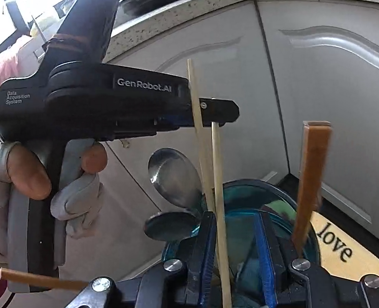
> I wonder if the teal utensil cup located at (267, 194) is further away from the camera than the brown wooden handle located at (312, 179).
yes
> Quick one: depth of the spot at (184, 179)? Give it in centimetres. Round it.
18
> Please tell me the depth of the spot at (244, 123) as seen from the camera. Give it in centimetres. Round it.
66
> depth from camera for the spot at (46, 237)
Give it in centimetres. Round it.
12
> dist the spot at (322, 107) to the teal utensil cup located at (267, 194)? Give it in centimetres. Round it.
45
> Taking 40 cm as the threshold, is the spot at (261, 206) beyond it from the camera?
no
